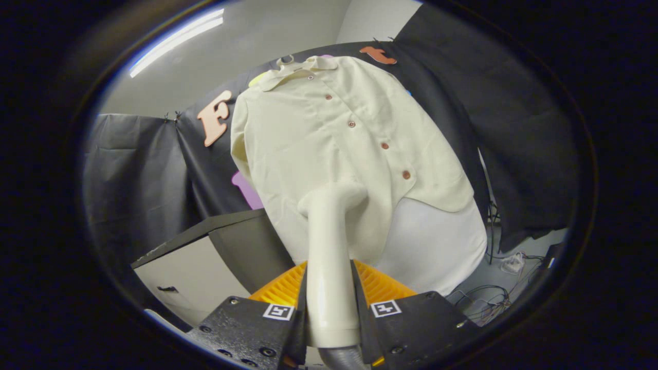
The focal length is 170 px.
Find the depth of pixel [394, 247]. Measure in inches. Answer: 10.5 in
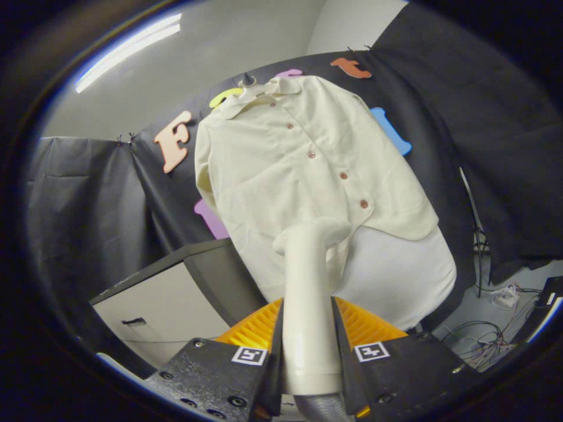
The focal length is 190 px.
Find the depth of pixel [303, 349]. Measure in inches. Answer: 2.9 in
